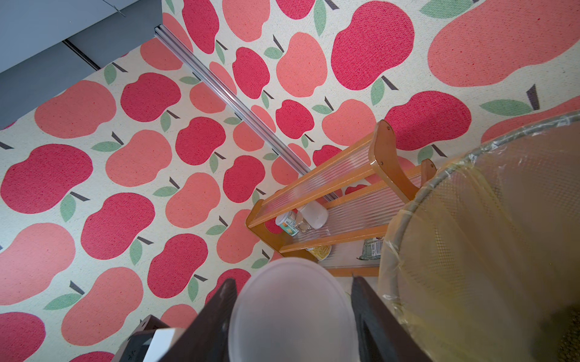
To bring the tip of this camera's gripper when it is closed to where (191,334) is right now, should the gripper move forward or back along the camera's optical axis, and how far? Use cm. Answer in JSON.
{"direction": "back", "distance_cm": 3.0}

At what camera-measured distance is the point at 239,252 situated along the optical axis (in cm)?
75.7

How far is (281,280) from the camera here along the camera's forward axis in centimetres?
9.1

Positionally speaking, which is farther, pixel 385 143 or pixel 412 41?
pixel 412 41

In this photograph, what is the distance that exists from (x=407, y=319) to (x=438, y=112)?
0.43 metres

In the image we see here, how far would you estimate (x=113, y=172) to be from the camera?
624 millimetres

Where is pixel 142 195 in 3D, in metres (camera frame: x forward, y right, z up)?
(0.650, -0.478, -0.063)

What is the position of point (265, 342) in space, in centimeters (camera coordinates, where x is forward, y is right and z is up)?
(8.4, -1.1, -6.5)

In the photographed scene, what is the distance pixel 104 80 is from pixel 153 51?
7.50 inches

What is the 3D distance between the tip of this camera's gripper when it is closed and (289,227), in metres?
0.59

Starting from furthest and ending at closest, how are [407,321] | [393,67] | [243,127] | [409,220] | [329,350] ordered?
[243,127], [393,67], [409,220], [407,321], [329,350]

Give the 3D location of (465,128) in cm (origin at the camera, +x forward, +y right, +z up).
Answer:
(43.3, 37.2, 9.2)

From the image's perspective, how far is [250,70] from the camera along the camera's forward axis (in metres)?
0.68

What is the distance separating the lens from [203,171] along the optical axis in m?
0.75

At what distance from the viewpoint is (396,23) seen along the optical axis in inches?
14.85

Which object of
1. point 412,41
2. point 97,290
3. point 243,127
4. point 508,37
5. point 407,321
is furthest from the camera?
point 243,127

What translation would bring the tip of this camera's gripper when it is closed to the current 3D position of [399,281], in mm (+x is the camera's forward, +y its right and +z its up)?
(95, 101, -43)

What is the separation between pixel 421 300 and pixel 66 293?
826 millimetres

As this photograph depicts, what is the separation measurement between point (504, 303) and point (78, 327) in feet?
2.98

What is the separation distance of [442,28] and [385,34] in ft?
0.31

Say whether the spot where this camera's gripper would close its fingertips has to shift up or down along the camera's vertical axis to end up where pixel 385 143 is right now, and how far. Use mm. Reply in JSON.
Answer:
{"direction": "up", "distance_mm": 96}

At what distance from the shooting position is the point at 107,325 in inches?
22.34

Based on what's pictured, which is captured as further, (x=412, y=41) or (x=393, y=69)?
(x=393, y=69)

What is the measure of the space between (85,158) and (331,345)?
0.82 metres

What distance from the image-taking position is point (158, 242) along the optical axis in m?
0.65

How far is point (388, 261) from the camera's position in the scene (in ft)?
0.66
